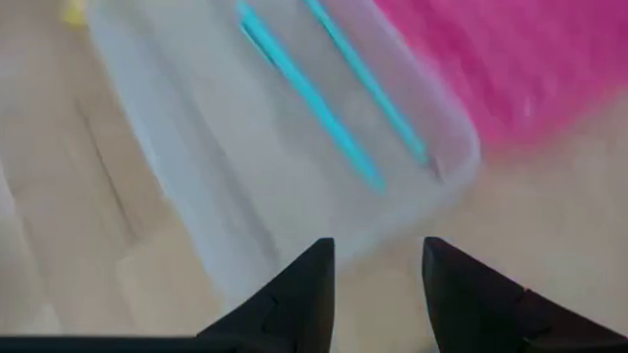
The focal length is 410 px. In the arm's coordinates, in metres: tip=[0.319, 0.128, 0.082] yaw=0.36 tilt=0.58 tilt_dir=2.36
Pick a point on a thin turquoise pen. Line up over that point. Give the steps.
Thin turquoise pen: pixel (404, 130)
Spot straight below the gripper: (410, 252)
Offset right in the image ≈ -0.001 m
Offset up in the image ≈ 0.061 m
Image right, in the arm's axes = (cos(yaw), sin(yaw)) = (cos(0.36), sin(0.36)) = (0.936, 0.352)
Image up, in the arm's axes = (-sin(yaw), cos(yaw)) = (-0.352, 0.936)
Move = offset right · image right + offset up · image up = -0.001 · (0.936, 0.352) + 0.061 · (-0.352, 0.936) = (-0.022, 0.057) m
New position = tip + move = (0.319, 0.128) + (-0.022, 0.057) = (0.297, 0.185) m
Length of the move = √((-0.022)² + 0.057²) = 0.061 m
Lined up to begin with (within 0.02 m)? 0.061 ≥ 0.02, so no
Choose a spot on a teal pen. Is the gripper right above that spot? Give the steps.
Teal pen: pixel (254, 29)
Spot straight below the gripper: (410, 252)
Offset right in the image ≈ -0.086 m
Offset up in the image ≈ 0.129 m
Image right, in the arm's axes = (cos(yaw), sin(yaw)) = (cos(0.36), sin(0.36)) = (0.936, 0.352)
Image up, in the arm's axes = (-sin(yaw), cos(yaw)) = (-0.352, 0.936)
Move = offset right · image right + offset up · image up = -0.086 · (0.936, 0.352) + 0.129 · (-0.352, 0.936) = (-0.126, 0.090) m
New position = tip + move = (0.319, 0.128) + (-0.126, 0.090) = (0.193, 0.218) m
Length of the move = √((-0.126)² + 0.090²) = 0.155 m
Lined up (within 0.02 m)? 0.155 ≥ 0.02, so no
